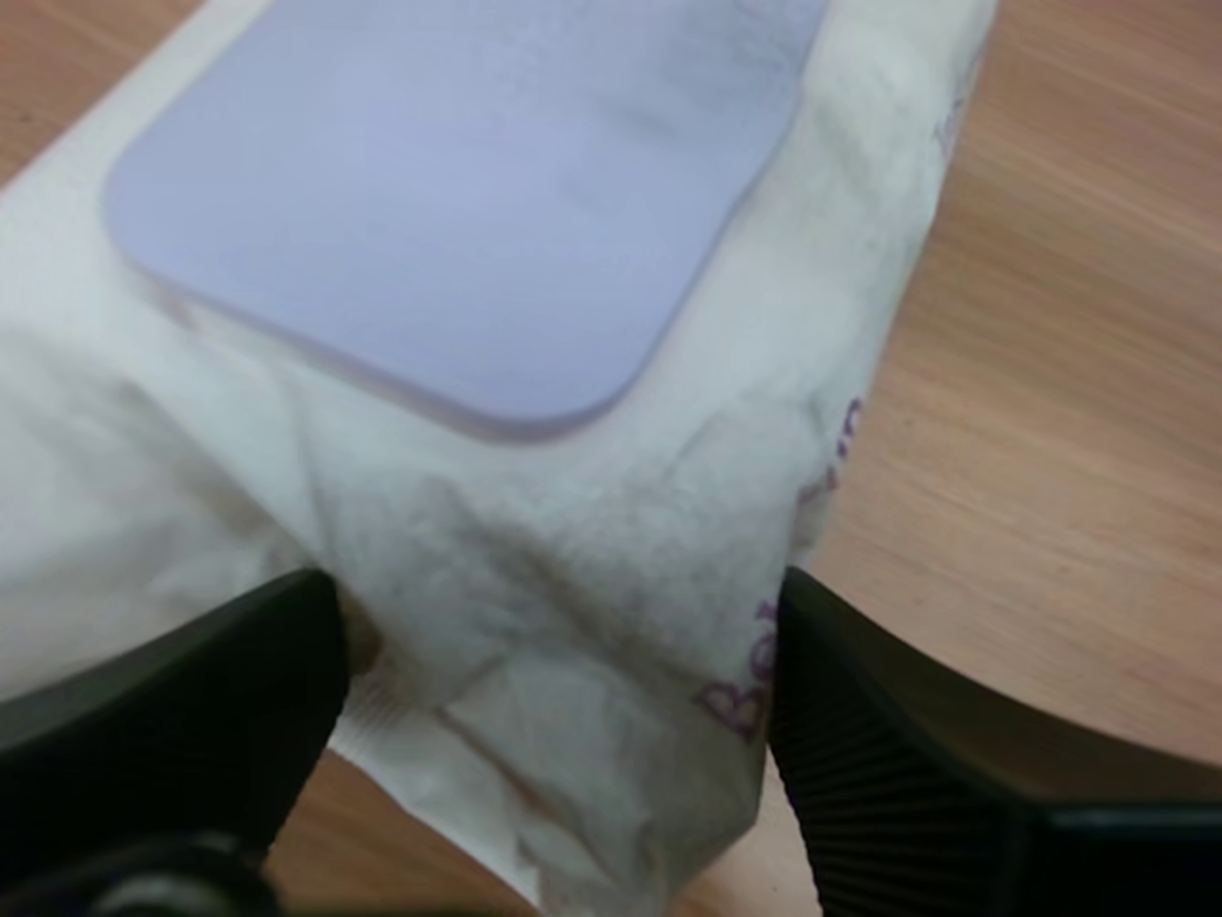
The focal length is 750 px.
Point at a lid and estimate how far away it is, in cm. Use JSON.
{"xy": [476, 190], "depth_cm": 8.7}
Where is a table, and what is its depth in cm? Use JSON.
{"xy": [1072, 384], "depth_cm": 19.2}
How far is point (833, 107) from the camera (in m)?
0.110
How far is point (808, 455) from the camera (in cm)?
8.7
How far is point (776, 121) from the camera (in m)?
0.102
